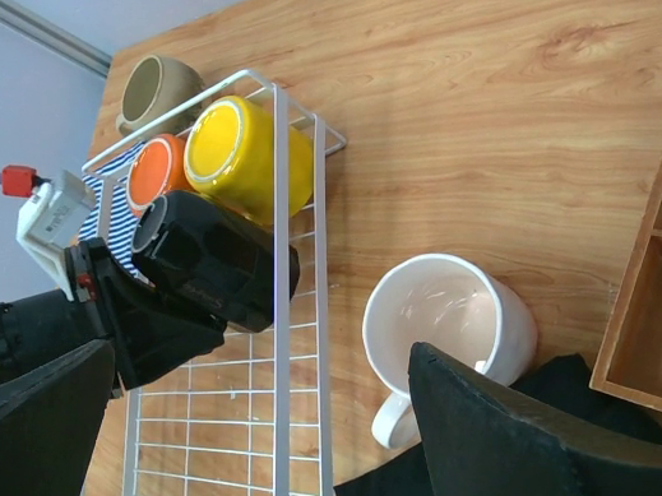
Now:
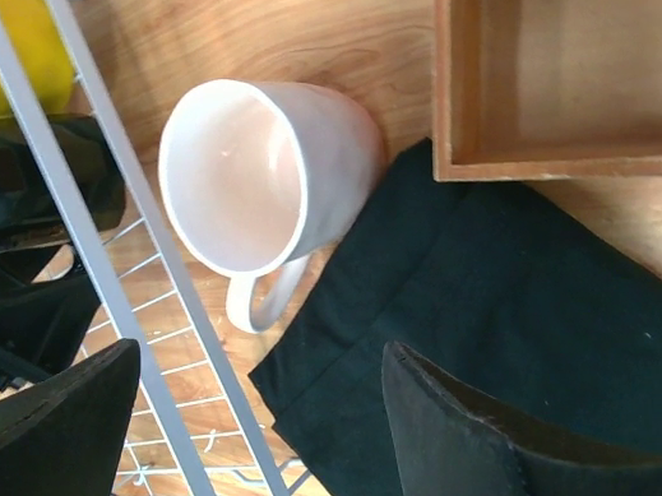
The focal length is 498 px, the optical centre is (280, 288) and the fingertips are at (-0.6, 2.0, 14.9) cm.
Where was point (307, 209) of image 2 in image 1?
[489, 365]
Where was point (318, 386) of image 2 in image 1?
out of view
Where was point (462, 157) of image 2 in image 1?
[612, 378]
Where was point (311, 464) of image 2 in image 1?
out of view
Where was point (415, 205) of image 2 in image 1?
[557, 400]
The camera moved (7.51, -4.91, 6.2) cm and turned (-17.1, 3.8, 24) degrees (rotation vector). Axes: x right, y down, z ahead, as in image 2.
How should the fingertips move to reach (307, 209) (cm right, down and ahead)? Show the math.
In image 1: (489, 365)
Lens distortion: small
Without the rotation = (489, 365) rotated by (17.1, -3.8, -24) degrees = (438, 134)
Disparity in x = 438 - 307 = 131 px
Pixels from centre = 438 - 280 = 158 px
Depth = (focal length * move right - pixels from centre * move ahead) / disparity = (498 * 7.51 - 158 * 6.2) / 131 = (3739.98 - 979.6) / 131 = 2760.38 / 131 = 21.1 cm
Right of the camera = (x - centre x) * depth / focal length = (307 - 280) * 21.1 / 498 = 1.1 cm
Down from the camera = (y - centre y) * depth / focal length = (209 - 288) * 21.1 / 498 = -3.3 cm
From the fingertips = (right, down, depth) - fingertips = (1.1, -3.3, 21.1) - (-0.6, 2.0, 14.9) = (1.7, -5.3, 6.2) cm
Between the fingers? no
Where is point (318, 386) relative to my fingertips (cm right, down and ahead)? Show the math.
In image 1: out of view, so can't triangulate
Depth by eye ≈ 30.5 cm
Right of the camera = (x - centre x) * depth / focal length = (318 - 280) * 30.5 / 498 = 2.3 cm
Down from the camera = (y - centre y) * depth / focal length = (386 - 288) * 30.5 / 498 = 6.0 cm
From the fingertips = (right, down, depth) - fingertips = (2.3, 6.0, 30.5) - (-0.6, 2.0, 14.9) = (2.9, 4.0, 15.6) cm
Between the fingers? no
